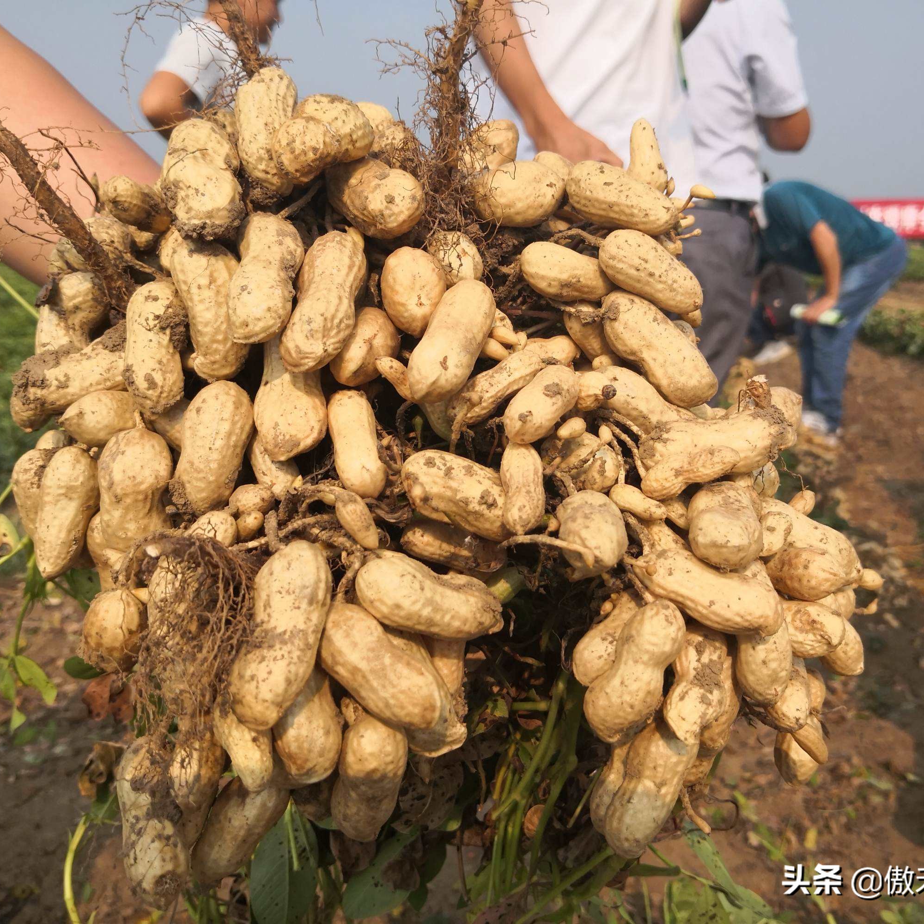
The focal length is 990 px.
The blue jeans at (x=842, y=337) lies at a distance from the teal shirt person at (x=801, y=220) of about 51.1 cm.
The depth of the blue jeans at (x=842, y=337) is 404.3 cm.
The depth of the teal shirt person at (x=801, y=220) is 390.0 cm.
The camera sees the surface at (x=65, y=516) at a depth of 115.5 cm.
